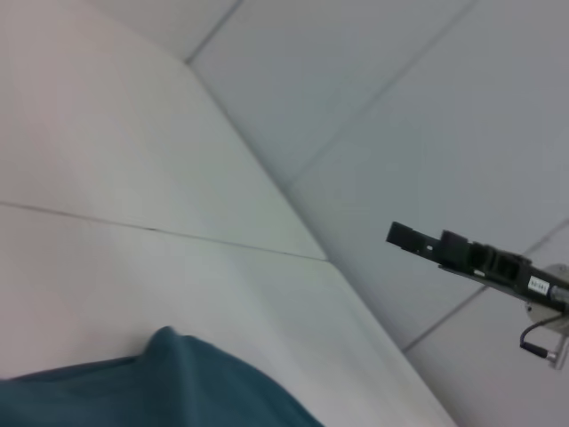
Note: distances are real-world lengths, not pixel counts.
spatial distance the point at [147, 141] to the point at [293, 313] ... 30.8 cm.
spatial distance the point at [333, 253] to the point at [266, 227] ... 20.7 cm.
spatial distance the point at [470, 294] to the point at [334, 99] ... 44.2 cm.
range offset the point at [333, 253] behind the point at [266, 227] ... 15.8 cm.
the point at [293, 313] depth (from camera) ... 69.8 cm.
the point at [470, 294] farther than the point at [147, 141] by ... 14.6 cm.
